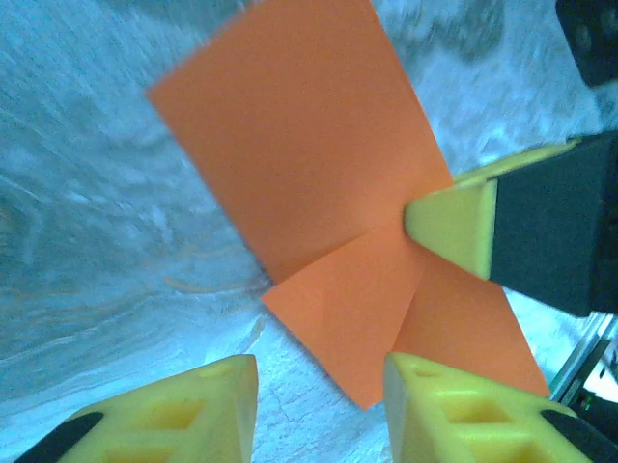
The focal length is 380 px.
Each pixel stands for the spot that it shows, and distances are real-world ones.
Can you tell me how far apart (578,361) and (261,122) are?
15.23 inches

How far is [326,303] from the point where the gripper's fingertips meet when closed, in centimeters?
8.6

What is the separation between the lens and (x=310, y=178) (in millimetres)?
163

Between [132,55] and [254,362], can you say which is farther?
[132,55]

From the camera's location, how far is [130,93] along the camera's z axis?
6.39 inches

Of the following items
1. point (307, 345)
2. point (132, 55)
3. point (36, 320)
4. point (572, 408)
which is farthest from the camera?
point (572, 408)

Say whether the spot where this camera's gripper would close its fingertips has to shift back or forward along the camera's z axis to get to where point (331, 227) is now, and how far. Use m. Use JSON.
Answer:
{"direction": "forward", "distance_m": 0.076}

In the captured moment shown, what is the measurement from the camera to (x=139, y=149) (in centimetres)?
16.3

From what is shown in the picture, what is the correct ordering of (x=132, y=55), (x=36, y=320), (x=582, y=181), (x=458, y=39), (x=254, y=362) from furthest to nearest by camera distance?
(x=458, y=39) > (x=132, y=55) > (x=36, y=320) > (x=582, y=181) > (x=254, y=362)

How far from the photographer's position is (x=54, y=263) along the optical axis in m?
0.144

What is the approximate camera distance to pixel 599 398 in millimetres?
336

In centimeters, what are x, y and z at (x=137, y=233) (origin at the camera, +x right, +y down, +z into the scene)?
(-7.5, 0.1, 16.0)

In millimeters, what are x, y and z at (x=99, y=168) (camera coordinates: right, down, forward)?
(-88, -26, 154)

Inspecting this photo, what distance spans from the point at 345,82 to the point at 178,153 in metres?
0.081

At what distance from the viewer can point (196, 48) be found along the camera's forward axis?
17.9cm

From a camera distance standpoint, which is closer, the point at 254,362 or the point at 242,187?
the point at 254,362

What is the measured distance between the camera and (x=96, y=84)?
155mm

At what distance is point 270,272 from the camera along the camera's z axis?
0.620 feet

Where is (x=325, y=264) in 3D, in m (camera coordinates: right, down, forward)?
(0.005, 0.015, 0.172)

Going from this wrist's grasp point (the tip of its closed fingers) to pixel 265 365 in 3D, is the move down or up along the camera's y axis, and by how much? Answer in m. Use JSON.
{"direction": "down", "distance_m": 0.031}

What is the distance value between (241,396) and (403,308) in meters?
0.113

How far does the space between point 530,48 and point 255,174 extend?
0.326 meters

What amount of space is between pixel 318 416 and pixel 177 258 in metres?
0.113

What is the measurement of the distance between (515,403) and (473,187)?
79mm

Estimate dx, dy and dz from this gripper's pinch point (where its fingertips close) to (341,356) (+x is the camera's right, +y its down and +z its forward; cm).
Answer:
(1.3, 2.8, 9.8)

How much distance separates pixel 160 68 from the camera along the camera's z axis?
0.556ft
